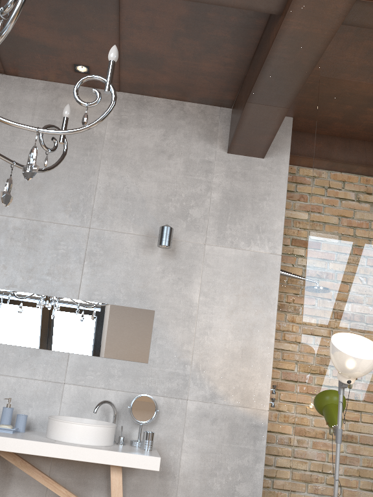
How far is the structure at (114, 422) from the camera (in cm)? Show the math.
Opposite edges: (96, 404), (124, 443)
Actual size ~ 31.8 cm
Apparent size = sqrt((124 - 96)**2 + (443 - 404)**2) = 48 px
Focal length ~ 570 px
Distance = focal length * actual size / apparent size = 570 * 31.8 / 48 = 377.6 cm
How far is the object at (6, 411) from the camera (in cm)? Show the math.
Opposite edges: (8, 397), (5, 427)
Actual size ~ 19.5 cm
Apparent size = sqrt((8 - 5)**2 + (427 - 397)**2) = 30 px
Distance = focal length * actual size / apparent size = 570 * 19.5 / 30 = 370.5 cm
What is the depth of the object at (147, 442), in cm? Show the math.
Opposite edges: (149, 431), (146, 451)
Actual size ~ 13.0 cm
Apparent size = sqrt((149 - 146)**2 + (451 - 431)**2) = 20 px
Distance = focal length * actual size / apparent size = 570 * 13.0 / 20 = 370.5 cm
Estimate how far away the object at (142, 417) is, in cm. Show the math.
Opposite edges: (152, 398), (131, 445)
Actual size ~ 34.6 cm
Apparent size = sqrt((152 - 131)**2 + (445 - 398)**2) = 51 px
Distance = focal length * actual size / apparent size = 570 * 34.6 / 51 = 386.7 cm
